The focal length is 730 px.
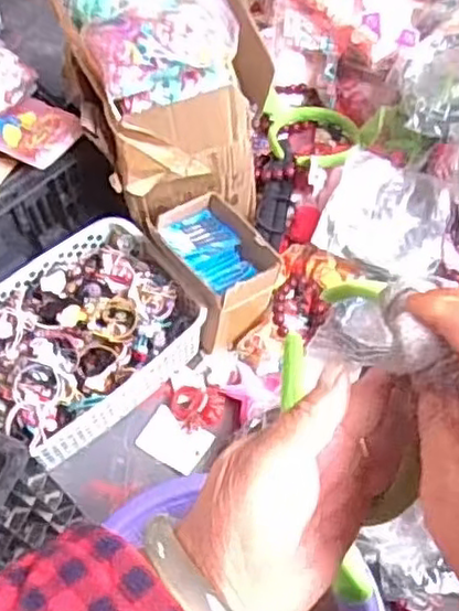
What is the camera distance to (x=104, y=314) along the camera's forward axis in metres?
0.814

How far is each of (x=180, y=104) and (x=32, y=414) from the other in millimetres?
353

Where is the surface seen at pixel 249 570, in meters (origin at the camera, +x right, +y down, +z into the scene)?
(0.008, 0.102, 0.275)

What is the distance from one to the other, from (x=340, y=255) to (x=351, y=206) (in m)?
0.067

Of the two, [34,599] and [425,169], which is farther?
[425,169]

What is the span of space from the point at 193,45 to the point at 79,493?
0.489 m

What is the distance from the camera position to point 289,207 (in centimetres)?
97.0

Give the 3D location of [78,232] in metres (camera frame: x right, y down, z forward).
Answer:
(-0.183, -0.088, 0.893)

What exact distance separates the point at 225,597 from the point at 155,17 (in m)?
0.622

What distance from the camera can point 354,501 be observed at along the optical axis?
324 millimetres

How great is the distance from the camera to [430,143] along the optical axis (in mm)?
994

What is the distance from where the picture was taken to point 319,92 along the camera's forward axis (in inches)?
41.85

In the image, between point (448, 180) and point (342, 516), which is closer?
point (342, 516)

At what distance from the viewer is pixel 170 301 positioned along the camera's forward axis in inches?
32.91

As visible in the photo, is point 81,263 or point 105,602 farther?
point 81,263

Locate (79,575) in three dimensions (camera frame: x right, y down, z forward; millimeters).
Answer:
(-57, 102, 269)

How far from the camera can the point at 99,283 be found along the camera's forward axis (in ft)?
2.753

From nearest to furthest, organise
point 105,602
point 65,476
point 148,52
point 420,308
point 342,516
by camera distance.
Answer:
point 105,602, point 420,308, point 342,516, point 148,52, point 65,476

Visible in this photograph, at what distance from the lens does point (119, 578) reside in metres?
0.268

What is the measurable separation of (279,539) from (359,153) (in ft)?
2.407

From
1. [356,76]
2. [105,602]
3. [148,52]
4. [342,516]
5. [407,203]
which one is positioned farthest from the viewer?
[356,76]

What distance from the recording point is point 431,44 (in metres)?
0.974

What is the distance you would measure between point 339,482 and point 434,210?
26.70 inches
